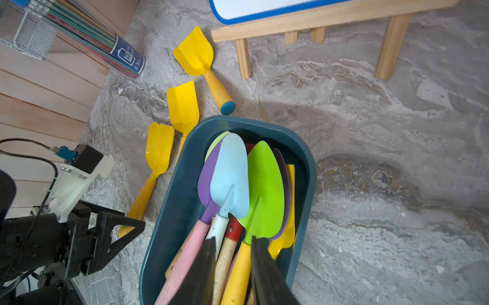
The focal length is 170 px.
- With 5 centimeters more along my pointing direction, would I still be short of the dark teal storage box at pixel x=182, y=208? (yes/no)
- Yes
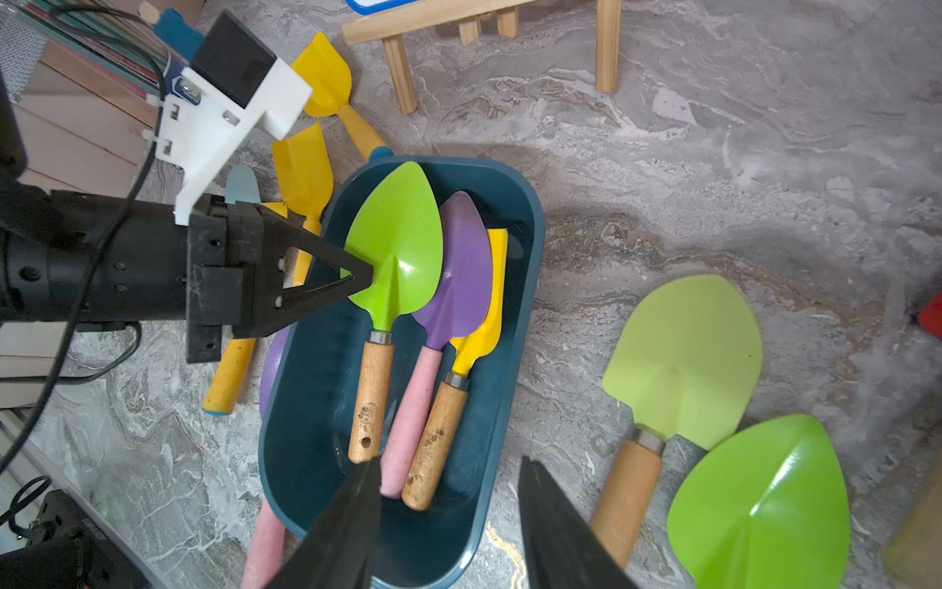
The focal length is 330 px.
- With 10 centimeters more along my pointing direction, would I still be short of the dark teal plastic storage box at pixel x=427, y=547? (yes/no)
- No
